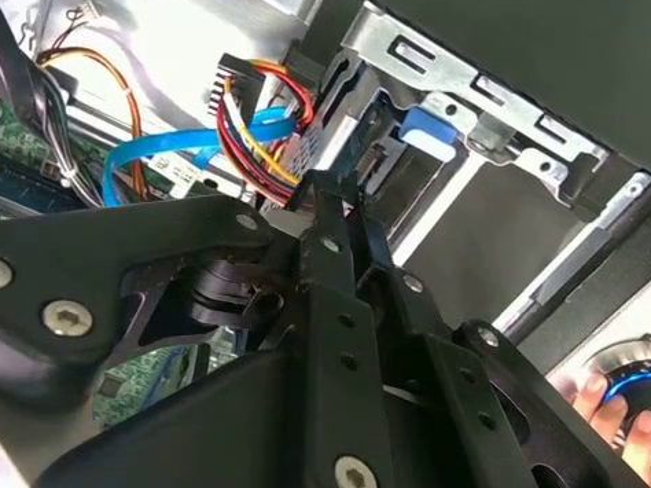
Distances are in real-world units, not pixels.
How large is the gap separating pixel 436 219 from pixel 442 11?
0.231 feet

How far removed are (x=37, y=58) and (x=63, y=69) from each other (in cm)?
2.2

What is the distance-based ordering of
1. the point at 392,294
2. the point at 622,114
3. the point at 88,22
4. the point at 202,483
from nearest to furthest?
the point at 202,483 → the point at 392,294 → the point at 622,114 → the point at 88,22

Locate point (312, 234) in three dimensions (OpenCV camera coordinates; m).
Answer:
(-0.003, -0.002, 0.119)

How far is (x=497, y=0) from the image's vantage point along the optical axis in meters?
0.13

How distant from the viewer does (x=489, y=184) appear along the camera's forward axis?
0.27 meters

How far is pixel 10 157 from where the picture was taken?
1.003 ft

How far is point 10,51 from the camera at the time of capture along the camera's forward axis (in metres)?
0.17

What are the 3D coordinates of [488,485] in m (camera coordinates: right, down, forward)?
(0.021, 0.032, 0.072)

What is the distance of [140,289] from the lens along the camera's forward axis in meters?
0.09

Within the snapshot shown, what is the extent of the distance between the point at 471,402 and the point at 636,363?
0.40 meters

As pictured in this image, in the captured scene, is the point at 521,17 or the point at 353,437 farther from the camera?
the point at 521,17

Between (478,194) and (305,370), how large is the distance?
0.22m

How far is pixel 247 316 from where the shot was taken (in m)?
0.11

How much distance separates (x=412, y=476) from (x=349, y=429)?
1.5 cm

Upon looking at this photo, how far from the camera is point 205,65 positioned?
0.30 m

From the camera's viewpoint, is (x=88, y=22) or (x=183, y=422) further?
(x=88, y=22)

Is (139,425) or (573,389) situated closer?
(139,425)

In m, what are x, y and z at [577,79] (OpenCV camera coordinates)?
(0.063, -0.041, 0.139)

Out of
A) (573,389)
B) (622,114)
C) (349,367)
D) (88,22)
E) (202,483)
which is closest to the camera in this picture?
(202,483)

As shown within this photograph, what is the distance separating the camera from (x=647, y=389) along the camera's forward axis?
409mm

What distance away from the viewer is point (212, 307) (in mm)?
107

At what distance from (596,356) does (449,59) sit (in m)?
0.37
